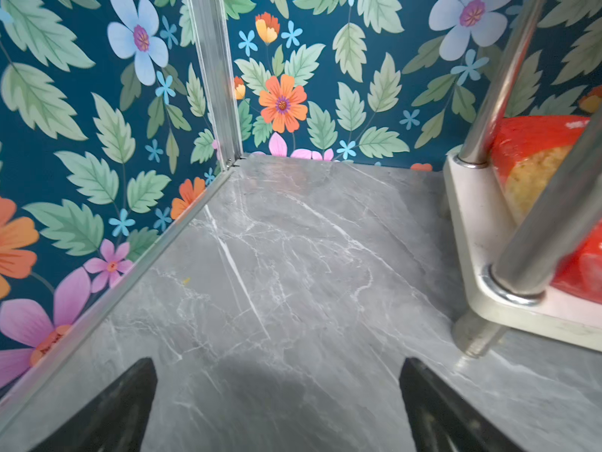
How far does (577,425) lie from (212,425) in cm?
22.3

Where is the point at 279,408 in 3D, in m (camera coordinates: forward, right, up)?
(0.163, -0.015, -0.111)

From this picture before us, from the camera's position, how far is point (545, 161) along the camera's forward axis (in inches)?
8.18

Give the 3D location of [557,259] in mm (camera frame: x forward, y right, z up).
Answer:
(133, 124, -15)

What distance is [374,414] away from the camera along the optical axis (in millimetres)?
162

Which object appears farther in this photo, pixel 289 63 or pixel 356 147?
pixel 356 147

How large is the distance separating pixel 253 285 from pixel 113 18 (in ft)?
1.00

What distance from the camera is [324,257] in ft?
0.88

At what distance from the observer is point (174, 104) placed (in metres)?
0.36

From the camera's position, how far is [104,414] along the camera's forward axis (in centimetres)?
6.1

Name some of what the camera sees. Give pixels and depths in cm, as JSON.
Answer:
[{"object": "shelf board", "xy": [481, 234], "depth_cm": 19.3}]

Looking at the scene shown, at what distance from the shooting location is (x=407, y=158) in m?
0.44

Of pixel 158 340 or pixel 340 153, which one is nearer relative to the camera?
pixel 158 340

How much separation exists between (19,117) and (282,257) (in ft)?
0.84

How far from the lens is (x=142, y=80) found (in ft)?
0.99

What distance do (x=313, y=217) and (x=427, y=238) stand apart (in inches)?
5.11

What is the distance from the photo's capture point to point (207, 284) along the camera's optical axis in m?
0.24
